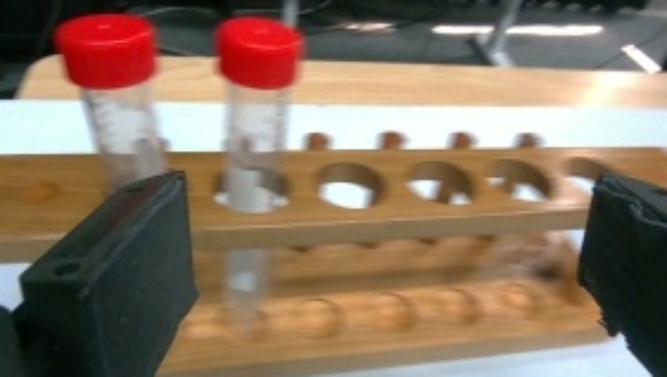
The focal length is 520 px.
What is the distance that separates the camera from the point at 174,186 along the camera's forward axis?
0.303ft

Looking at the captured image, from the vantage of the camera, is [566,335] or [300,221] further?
[566,335]

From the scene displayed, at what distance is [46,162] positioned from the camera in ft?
0.491

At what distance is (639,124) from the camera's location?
0.389 metres

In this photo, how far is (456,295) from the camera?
0.742ft

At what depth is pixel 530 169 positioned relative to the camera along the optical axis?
0.182m

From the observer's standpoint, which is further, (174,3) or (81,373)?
(174,3)

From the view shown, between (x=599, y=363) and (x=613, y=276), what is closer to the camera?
(x=613, y=276)

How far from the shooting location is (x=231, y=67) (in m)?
0.125

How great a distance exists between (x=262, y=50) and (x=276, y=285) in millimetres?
120

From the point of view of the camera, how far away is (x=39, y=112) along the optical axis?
0.301 meters

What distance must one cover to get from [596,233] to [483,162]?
3.31 inches

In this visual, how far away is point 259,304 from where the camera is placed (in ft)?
0.639

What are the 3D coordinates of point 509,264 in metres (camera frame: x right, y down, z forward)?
(0.083, 0.036, 0.242)

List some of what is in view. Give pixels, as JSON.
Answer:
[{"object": "wooden tube rack", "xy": [347, 195]}]

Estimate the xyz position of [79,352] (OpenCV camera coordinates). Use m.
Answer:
(-0.032, 0.021, 0.066)

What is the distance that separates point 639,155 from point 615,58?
211.1cm
